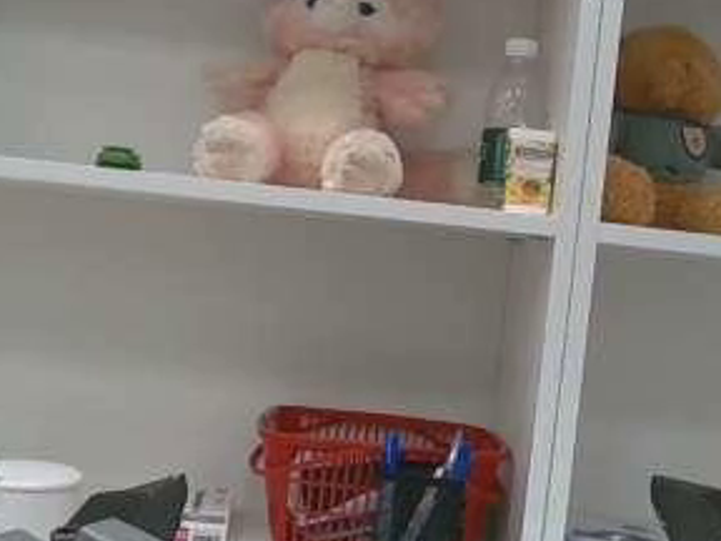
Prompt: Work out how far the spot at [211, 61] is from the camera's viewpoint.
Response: Approx. 110.3 cm.

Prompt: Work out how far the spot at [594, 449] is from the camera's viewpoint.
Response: Approx. 112.6 cm.

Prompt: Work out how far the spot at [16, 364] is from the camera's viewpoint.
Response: Approx. 111.0 cm.

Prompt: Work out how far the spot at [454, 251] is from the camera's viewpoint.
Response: Approx. 111.2 cm.

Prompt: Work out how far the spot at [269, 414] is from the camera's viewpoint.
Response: Approx. 104.7 cm.

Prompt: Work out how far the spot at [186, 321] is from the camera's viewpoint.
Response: Approx. 111.2 cm.

